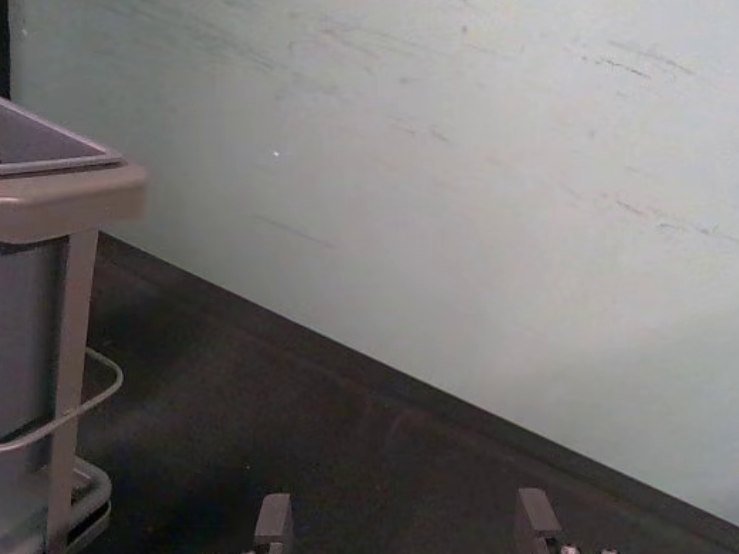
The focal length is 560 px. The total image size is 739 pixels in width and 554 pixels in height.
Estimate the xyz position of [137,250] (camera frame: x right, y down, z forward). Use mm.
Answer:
(-192, -21, 461)

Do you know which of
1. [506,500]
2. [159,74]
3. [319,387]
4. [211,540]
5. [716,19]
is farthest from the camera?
[159,74]

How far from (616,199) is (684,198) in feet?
0.225

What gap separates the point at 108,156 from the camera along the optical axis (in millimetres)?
173

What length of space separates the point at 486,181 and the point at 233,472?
0.480 m

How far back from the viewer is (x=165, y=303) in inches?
16.37

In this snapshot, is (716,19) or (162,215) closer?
(716,19)

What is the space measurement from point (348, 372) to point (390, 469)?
9.3 cm

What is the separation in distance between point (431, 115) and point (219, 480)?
1.640 feet

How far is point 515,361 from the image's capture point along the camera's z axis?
2.430 ft

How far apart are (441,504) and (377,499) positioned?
0.041 metres

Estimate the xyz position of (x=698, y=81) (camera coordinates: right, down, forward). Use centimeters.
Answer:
(33.2, -19.7, 57.2)

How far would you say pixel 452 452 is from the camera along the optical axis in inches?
14.79

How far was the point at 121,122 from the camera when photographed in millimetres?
803

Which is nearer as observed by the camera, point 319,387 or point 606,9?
point 319,387

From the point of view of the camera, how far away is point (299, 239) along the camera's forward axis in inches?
30.65

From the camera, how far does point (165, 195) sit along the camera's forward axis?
0.822m

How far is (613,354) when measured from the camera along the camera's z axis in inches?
27.35

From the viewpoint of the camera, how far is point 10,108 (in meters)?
0.185

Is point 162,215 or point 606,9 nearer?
point 606,9

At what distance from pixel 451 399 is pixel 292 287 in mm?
427

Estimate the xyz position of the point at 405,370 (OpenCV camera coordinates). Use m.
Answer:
(0.052, 0.134, 0.796)

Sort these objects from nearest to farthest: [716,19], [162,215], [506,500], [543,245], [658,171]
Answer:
[506,500] → [716,19] → [658,171] → [543,245] → [162,215]
